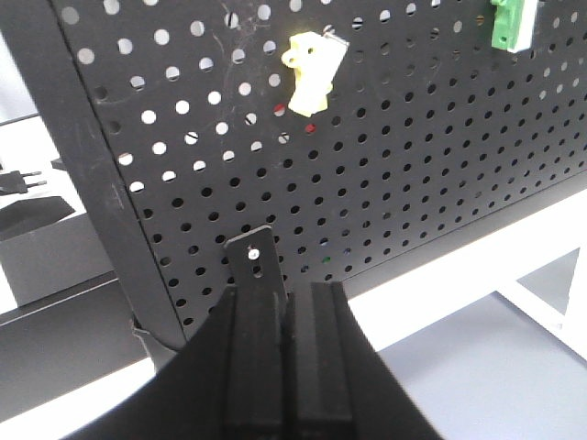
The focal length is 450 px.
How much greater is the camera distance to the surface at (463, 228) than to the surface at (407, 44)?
about 91 millimetres
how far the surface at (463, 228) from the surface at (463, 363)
about 881 millimetres
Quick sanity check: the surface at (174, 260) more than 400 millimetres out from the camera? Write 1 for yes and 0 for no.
0
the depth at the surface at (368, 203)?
about 290 millimetres
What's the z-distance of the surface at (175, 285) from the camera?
about 258 millimetres
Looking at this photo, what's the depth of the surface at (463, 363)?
about 1089 millimetres
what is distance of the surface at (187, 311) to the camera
about 268 millimetres
